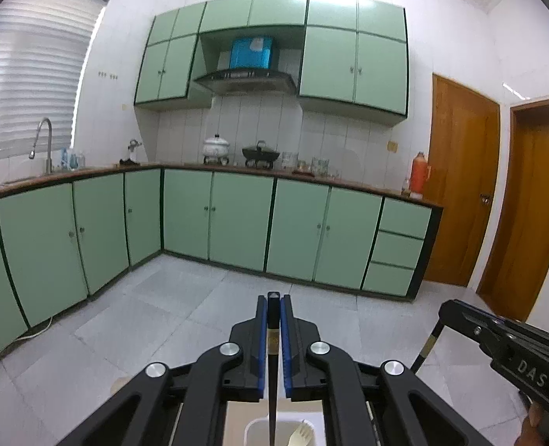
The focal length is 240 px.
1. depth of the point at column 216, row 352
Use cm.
About 7.1 centimeters
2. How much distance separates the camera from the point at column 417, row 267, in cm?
About 152.6 centimeters
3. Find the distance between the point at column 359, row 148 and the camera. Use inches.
About 77.0 inches
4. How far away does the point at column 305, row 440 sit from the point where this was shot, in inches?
About 6.6 inches
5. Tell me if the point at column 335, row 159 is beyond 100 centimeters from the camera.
Yes
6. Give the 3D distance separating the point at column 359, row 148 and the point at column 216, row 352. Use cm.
About 215.6 centimeters
